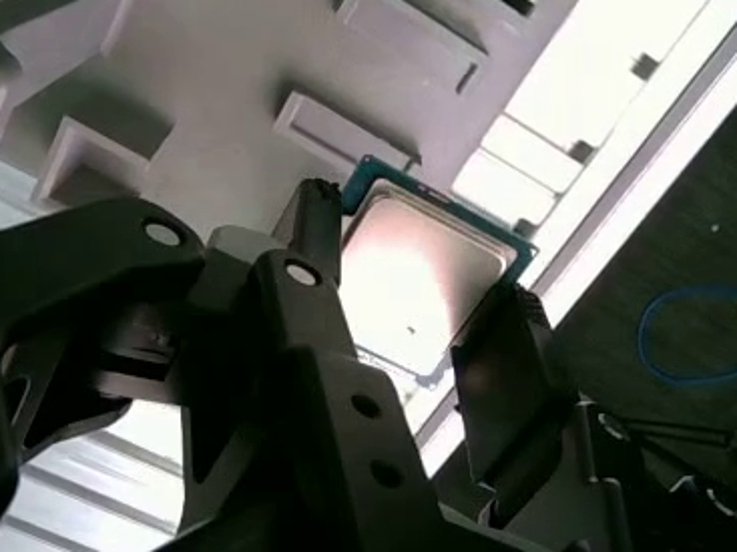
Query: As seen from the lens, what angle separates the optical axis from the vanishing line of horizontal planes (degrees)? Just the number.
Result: 62
